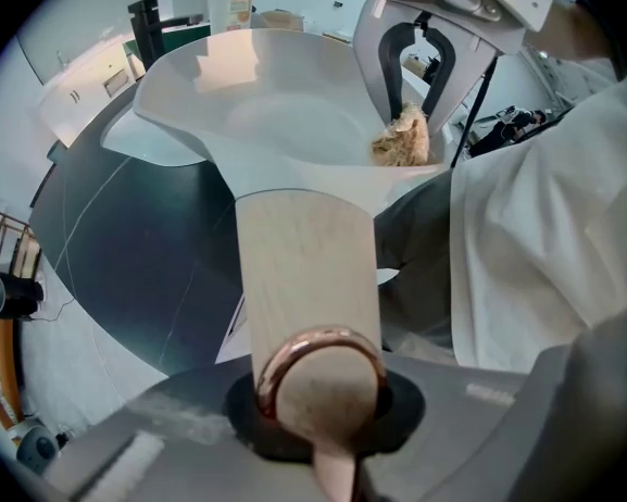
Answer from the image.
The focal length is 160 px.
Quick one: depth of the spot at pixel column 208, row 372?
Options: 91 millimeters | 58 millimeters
58 millimeters
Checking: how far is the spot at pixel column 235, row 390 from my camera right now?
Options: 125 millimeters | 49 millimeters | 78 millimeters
49 millimeters
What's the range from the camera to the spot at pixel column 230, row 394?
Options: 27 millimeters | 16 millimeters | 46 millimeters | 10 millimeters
46 millimeters
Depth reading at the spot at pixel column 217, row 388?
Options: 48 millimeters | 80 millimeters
48 millimeters
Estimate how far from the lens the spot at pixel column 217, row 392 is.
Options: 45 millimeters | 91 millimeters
45 millimeters
